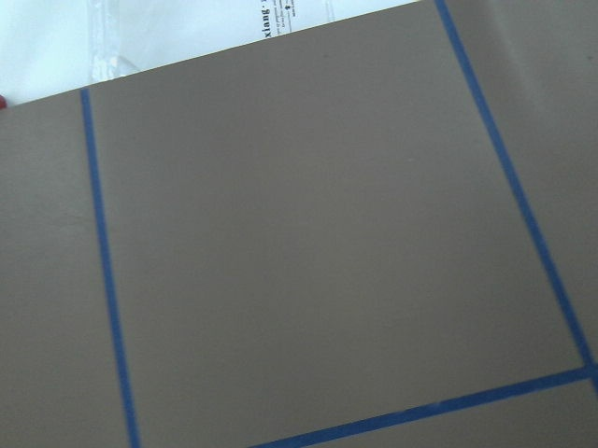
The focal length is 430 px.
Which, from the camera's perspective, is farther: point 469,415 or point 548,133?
point 548,133

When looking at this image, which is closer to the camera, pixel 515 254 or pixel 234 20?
pixel 515 254

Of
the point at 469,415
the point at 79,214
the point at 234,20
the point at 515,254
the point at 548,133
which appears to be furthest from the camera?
the point at 234,20

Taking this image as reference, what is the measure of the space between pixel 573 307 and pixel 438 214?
137 mm

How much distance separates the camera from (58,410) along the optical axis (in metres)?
0.395

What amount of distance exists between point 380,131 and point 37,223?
359 millimetres

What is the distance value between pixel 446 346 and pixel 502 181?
162mm

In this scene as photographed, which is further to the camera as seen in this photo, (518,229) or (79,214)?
(79,214)

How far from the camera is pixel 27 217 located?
0.446 meters

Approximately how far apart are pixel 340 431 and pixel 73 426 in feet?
0.788

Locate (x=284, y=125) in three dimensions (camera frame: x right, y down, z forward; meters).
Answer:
(-0.015, -0.103, 0.442)

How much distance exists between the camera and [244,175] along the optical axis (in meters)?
0.433

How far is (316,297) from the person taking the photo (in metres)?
0.396

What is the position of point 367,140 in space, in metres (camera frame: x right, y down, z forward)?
(0.067, -0.085, 0.429)

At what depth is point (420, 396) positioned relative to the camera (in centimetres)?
36.6

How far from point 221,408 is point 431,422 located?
0.179 metres

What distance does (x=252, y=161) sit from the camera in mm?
436

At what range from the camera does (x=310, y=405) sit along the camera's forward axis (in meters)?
0.374

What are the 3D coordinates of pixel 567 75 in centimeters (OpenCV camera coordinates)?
(26.4, -14.9, 42.6)

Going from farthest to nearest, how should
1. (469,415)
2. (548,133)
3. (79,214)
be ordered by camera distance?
(79,214) → (548,133) → (469,415)

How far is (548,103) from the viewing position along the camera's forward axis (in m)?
0.420

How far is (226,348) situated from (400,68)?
32.5cm

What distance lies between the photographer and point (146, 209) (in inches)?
17.10
